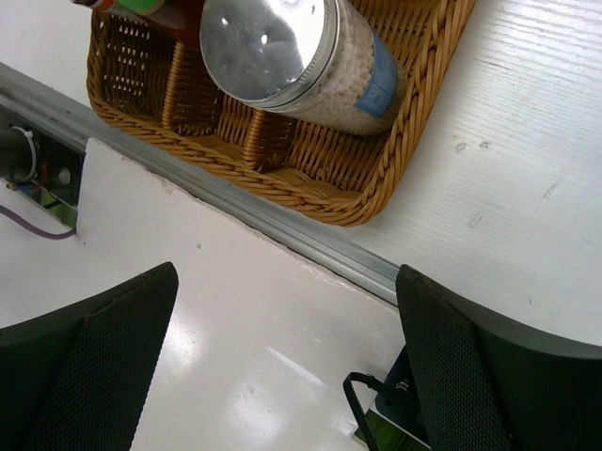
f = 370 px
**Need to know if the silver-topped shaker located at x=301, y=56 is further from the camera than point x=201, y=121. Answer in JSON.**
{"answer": false}

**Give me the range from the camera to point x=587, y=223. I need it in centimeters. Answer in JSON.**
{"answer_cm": 22.9}

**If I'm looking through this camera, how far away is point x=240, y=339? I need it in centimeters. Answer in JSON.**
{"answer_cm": 36.7}

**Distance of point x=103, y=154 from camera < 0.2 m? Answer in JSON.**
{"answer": false}

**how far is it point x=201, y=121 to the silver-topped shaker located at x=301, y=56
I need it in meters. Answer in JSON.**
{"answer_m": 0.216}

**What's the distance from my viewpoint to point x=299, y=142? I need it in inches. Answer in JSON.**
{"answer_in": 11.8}

